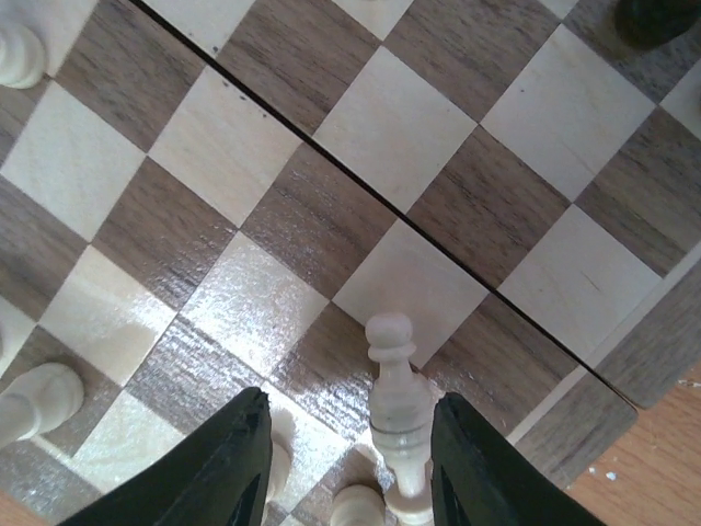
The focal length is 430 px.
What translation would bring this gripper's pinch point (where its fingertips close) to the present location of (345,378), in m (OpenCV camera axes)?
(-0.003, 0.000, 0.022)

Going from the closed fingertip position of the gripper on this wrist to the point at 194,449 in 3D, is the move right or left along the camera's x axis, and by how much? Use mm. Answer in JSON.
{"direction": "left", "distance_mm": 24}

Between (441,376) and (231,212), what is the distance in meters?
0.071

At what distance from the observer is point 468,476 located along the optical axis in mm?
68

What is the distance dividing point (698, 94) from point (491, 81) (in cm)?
4.9

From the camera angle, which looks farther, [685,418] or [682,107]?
[685,418]

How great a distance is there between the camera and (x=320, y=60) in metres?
0.104

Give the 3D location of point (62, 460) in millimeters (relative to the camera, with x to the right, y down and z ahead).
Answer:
(-87, 61, 129)

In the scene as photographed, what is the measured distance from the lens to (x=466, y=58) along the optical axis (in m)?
0.102

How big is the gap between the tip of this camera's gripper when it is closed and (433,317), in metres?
0.032

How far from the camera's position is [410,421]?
10.4 centimetres

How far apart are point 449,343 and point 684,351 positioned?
61 mm

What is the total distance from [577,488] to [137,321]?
6.02 inches

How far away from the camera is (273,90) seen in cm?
10.6

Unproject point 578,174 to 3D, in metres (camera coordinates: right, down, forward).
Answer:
(0.056, -0.021, 0.105)

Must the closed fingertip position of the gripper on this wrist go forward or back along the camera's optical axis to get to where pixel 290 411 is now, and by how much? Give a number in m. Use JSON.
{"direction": "forward", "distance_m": 0.025}

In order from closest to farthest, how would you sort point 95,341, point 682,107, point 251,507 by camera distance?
point 251,507 → point 682,107 → point 95,341

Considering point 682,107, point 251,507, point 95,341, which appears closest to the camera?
point 251,507

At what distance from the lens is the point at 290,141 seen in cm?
10.8

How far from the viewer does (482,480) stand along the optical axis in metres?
0.061

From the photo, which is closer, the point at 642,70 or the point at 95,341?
the point at 642,70

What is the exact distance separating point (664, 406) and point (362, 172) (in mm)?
126

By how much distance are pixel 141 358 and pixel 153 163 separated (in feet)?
0.179

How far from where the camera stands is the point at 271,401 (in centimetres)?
12.0

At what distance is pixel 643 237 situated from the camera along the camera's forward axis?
0.106 m

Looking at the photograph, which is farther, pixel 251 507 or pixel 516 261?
pixel 516 261

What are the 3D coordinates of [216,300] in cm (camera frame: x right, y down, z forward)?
(-3.6, 1.1, 11.6)
